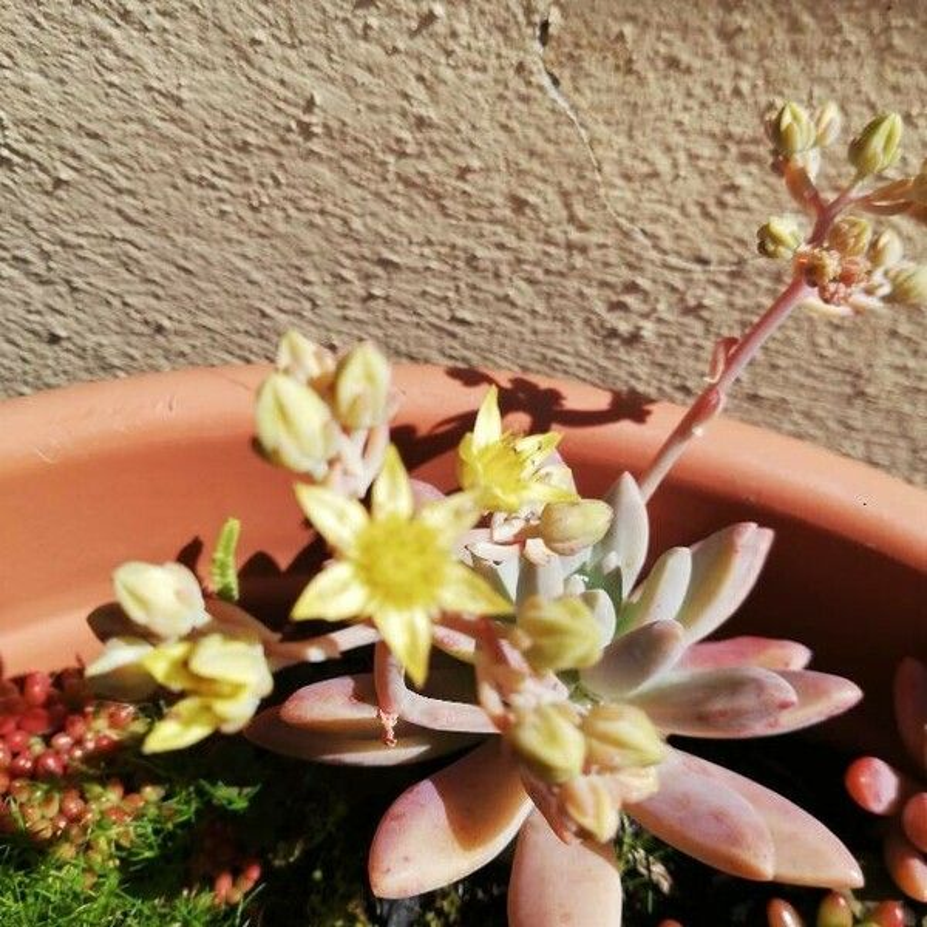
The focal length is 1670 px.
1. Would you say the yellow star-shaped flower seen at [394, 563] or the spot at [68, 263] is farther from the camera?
The spot at [68, 263].
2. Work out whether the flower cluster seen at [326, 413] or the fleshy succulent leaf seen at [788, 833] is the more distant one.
The fleshy succulent leaf.
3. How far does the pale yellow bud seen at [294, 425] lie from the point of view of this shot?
Around 151 millimeters.
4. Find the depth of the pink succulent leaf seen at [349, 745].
Around 198 millimeters.
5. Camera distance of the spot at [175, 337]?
Around 239 millimeters.
